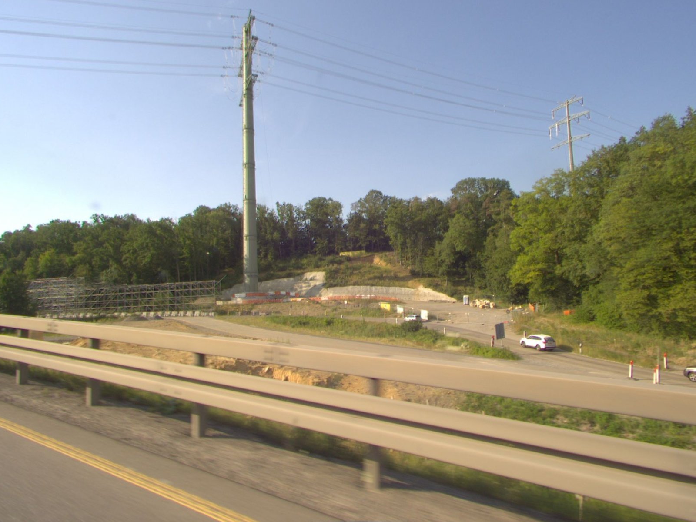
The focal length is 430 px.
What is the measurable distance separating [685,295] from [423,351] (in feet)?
83.1

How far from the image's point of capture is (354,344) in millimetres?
54425

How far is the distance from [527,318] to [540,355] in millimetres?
26297

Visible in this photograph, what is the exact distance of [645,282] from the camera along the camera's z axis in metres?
44.7

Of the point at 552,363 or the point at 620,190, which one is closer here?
the point at 552,363

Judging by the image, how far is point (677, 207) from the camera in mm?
40531

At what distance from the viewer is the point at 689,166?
125 ft

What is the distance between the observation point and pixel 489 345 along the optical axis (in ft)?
165

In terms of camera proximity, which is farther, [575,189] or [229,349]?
[575,189]

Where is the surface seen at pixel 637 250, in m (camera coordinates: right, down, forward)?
(31.25, -1.08, 45.30)

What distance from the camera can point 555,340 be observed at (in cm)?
4668

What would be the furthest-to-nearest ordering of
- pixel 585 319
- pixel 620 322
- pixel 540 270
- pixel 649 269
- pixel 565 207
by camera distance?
pixel 540 270
pixel 565 207
pixel 585 319
pixel 620 322
pixel 649 269

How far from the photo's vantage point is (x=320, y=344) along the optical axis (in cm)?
5452

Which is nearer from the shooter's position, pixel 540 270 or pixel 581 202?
pixel 581 202

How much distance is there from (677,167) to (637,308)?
13547 mm

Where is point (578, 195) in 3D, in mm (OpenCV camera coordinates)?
(35884, -9752, 65732)

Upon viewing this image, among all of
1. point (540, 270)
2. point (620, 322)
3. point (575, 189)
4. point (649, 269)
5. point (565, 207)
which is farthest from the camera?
point (540, 270)

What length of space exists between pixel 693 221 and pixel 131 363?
52.6 meters

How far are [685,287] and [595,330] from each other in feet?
54.0

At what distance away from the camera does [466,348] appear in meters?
50.8

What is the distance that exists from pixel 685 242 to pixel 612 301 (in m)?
11.4

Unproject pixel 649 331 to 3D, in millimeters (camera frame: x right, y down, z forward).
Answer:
(34180, 7652, 47408)

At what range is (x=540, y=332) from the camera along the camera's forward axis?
56768mm
